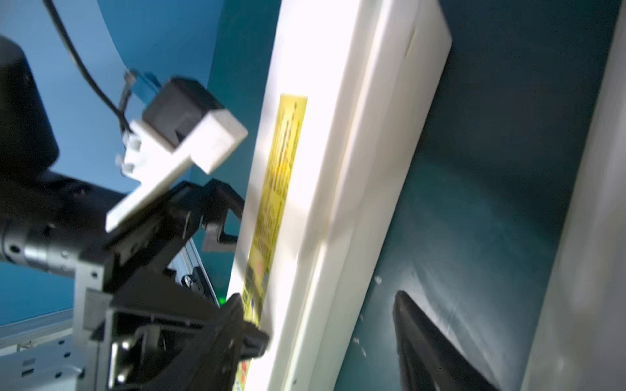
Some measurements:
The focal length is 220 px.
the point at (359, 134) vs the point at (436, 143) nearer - The point at (359, 134)
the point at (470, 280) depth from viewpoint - 141 mm
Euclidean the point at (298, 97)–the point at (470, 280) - 151 mm
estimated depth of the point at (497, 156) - 134 mm
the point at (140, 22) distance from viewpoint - 429 mm
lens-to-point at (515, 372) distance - 125 mm
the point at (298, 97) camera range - 116 mm
